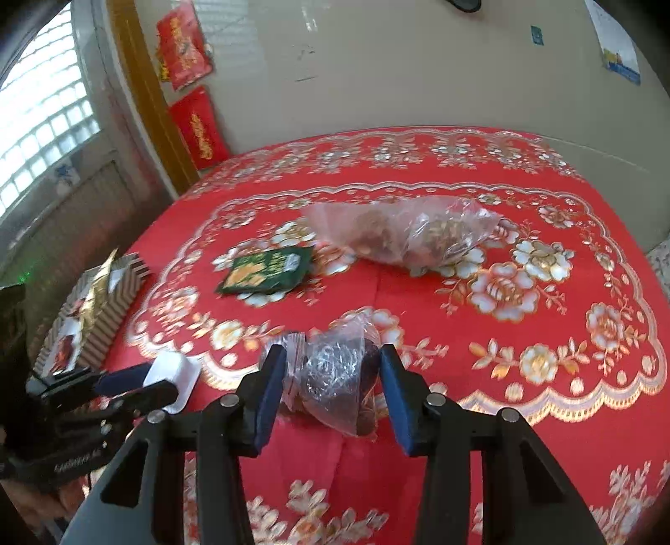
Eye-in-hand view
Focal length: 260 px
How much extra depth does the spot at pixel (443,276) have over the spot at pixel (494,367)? 5.8 cm
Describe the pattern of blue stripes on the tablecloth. The tablecloth has no blue stripes; it has a floral pattern with scalloped borders in white and gold.
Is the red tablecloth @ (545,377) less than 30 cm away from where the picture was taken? Yep
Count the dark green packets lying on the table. There is one dark green packet on the table.
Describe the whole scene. A table with a patterned cloth holds a few small packages, including clear plastic bags and a dark green packet. A black gripper with blue-lined jaws reaches in from the bottom, near one of the clear bags. A striped box sits at the left, and a barred window and hanging decorations are in the background.
